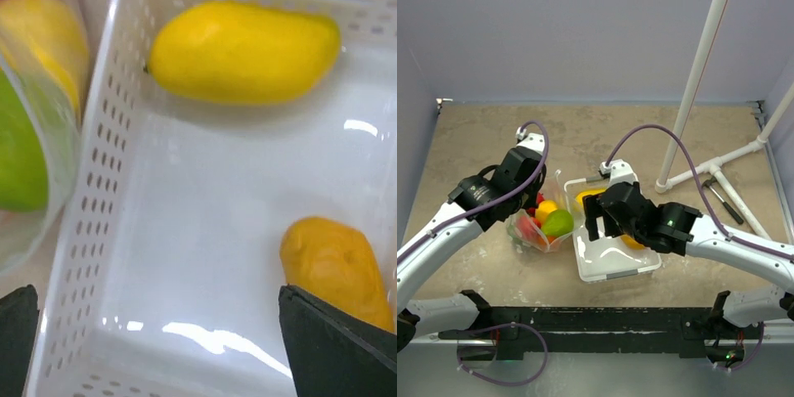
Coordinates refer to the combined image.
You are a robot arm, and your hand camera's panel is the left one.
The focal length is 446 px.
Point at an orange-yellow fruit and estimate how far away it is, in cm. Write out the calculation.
Location: (336, 269)
Opposite edges: (282, 237), (384, 287)
Apparent size = √((384 − 282)² + (287 − 237)²) = 114 px
Real size ≈ 6.4 cm
Depth = focal length × real size ÷ apparent size = 446 × 6.4 ÷ 114 = 25.0 cm
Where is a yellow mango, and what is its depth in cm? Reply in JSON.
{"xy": [243, 49], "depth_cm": 26.8}
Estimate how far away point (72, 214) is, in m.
0.256
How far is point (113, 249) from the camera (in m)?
0.333
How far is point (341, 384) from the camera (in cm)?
9.9
